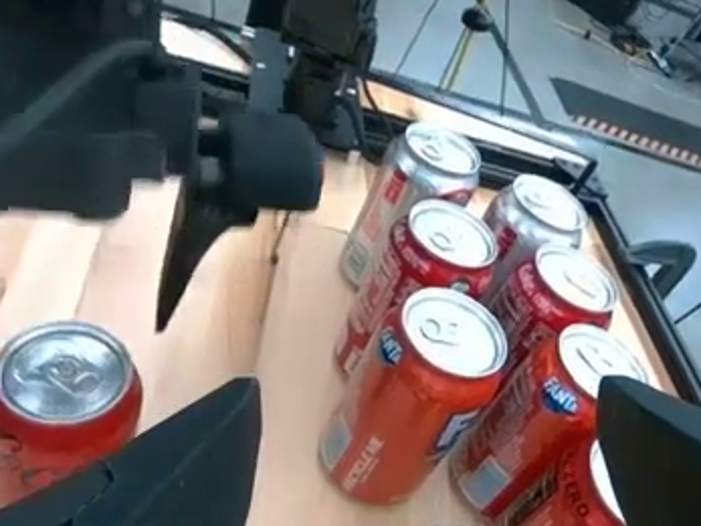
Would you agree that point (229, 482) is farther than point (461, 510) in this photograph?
No

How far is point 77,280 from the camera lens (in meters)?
0.47

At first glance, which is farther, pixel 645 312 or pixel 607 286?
pixel 645 312

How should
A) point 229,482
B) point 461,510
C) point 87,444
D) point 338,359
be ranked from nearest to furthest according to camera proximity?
point 229,482 → point 87,444 → point 461,510 → point 338,359

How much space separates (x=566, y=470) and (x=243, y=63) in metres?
0.61

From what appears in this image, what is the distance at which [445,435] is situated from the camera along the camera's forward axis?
31.6cm

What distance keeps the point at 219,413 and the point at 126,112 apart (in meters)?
0.13

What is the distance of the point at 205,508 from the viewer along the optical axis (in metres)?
0.08

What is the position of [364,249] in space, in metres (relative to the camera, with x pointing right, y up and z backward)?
(0.011, 0.009, -0.464)

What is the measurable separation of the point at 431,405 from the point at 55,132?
0.19 m

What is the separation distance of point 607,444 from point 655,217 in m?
2.86

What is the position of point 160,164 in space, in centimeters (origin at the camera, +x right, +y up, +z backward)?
(-5.5, 2.8, -19.3)

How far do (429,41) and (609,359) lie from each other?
300.2 cm

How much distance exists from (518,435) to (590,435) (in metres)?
0.04

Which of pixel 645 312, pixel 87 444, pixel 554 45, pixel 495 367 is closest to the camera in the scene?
pixel 87 444

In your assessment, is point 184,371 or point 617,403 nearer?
point 617,403

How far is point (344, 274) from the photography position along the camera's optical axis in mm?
495

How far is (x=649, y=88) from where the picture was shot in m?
3.81

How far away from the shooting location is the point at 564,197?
44.0cm

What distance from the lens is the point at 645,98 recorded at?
3672mm

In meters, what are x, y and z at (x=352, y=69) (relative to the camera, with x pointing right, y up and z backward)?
(0.003, 0.189, -0.648)

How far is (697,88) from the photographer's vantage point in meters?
4.10

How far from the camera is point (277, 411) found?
0.39 meters
